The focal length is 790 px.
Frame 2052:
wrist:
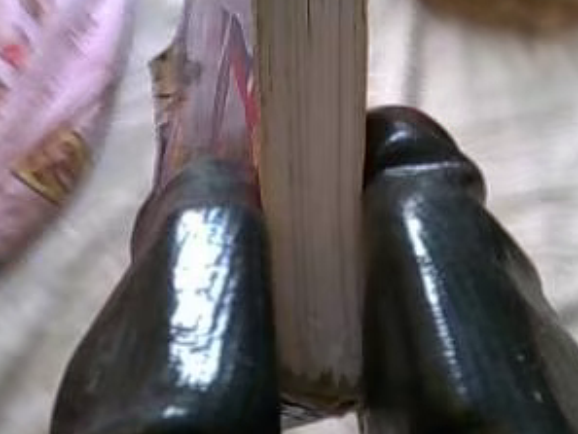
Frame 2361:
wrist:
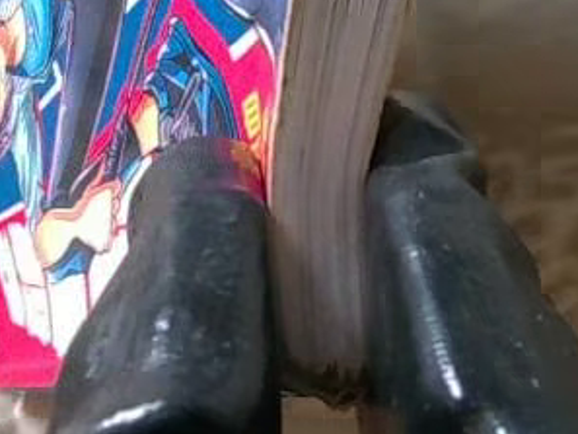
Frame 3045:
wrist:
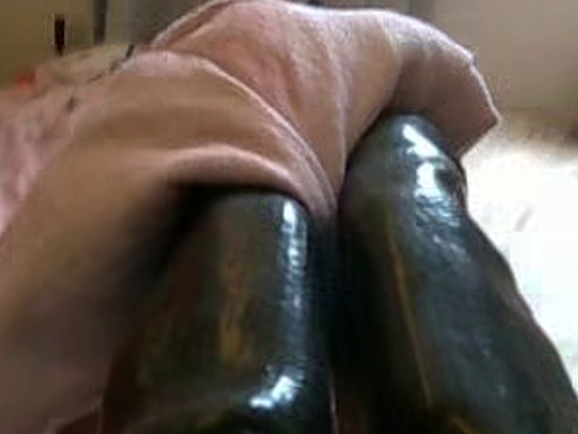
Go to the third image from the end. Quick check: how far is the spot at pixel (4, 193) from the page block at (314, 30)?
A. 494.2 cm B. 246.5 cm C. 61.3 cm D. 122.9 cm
C
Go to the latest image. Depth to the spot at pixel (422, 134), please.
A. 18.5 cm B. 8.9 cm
B
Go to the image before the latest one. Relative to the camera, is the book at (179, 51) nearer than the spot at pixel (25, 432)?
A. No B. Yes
B
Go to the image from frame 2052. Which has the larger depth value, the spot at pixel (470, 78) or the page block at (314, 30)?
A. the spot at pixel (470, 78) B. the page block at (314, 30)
A
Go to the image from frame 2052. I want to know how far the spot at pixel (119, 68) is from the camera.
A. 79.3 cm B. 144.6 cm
A
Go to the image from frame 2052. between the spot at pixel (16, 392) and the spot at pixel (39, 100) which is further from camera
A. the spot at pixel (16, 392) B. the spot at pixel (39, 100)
B
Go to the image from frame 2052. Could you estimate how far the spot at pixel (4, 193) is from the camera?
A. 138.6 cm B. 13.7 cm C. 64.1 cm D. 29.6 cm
C
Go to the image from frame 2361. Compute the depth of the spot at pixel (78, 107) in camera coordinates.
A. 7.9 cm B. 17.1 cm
B
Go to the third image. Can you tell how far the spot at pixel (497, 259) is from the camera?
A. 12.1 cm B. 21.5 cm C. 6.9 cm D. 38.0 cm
C
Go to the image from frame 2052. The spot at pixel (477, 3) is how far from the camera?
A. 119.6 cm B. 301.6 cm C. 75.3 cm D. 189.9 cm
C
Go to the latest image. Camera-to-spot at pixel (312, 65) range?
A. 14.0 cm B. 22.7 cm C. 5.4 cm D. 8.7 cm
D
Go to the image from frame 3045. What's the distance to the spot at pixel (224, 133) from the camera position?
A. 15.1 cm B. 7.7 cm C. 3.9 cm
B
